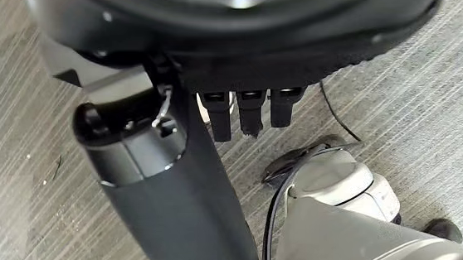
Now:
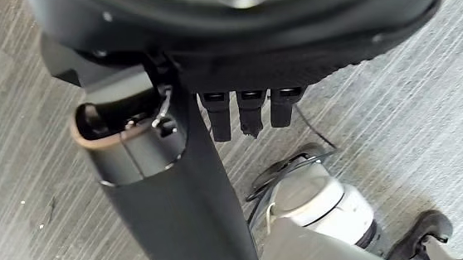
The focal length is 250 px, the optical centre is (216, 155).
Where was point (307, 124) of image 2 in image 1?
[332, 114]
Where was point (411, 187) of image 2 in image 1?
[426, 193]
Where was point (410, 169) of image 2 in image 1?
[429, 174]
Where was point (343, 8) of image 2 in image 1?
on the gripper
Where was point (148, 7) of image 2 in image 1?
on the gripper
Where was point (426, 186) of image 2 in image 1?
[442, 194]
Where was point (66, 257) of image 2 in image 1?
[66, 216]
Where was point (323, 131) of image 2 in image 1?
[347, 123]
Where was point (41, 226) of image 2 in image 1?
[45, 182]
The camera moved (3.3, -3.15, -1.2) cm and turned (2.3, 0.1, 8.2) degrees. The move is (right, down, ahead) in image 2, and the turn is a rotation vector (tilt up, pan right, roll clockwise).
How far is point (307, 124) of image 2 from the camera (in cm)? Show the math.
Match in image 1: (332, 114)
Lens distortion: small
With the camera's turn undone = (332, 114) rotated by (-2.3, -0.1, -8.2) degrees = (324, 108)
Shift in x = 324 - 307 = 17 px
Pixels from centre = 324 - 216 = 108 px
Depth = (focal length · move right - pixels from centre · move ahead) / shift = (250 · 3.3 - 108 · (-1.2)) / 17 = (825 - (-129.6)) / 17 = 954.6 / 17 = 56.2 cm
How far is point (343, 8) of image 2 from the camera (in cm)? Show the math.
Match in image 1: it moves with the camera, so can't triangulate
Depth ≈ 4.8 cm
